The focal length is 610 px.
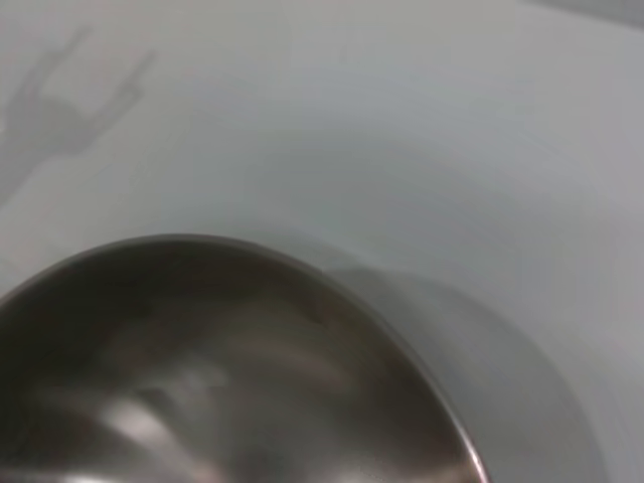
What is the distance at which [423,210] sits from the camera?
28.5 cm

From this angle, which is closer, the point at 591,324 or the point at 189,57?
the point at 591,324

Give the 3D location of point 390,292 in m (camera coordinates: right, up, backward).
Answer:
(0.028, -0.023, -0.278)

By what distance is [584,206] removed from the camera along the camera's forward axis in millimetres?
265

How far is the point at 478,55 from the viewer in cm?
30.0

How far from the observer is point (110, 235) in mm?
333

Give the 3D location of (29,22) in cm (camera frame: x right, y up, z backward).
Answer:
(-19.0, 14.0, -39.1)

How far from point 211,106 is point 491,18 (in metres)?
0.152

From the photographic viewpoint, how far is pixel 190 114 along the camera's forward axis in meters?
0.338

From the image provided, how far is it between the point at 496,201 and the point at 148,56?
0.217 metres

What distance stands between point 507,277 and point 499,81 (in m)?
0.096

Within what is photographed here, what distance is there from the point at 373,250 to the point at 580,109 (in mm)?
113

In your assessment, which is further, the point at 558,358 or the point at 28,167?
the point at 28,167

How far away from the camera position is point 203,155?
12.94 inches

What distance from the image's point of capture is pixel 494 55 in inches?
11.71

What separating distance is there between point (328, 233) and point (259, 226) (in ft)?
0.122

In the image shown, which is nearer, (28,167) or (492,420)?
(492,420)

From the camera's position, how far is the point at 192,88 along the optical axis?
0.342 meters

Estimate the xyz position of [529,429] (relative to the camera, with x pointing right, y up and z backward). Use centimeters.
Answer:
(8.2, -7.6, -25.0)

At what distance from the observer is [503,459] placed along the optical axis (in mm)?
250

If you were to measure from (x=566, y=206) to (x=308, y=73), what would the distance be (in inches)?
5.77
